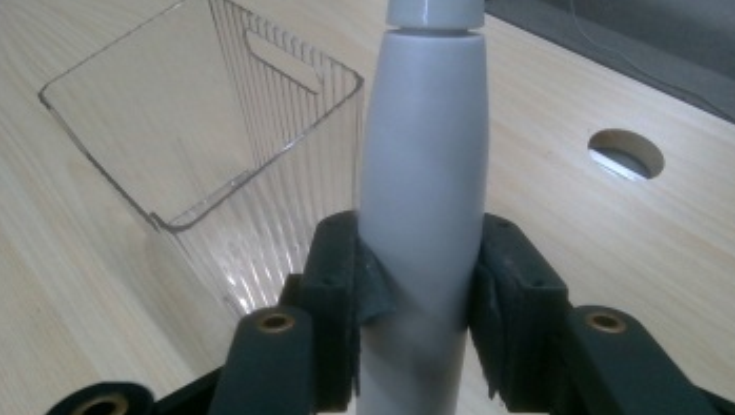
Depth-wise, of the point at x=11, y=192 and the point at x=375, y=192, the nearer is the point at x=375, y=192.
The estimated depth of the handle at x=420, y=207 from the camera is 8 centimetres.
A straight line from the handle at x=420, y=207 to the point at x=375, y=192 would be 1 centimetre long.
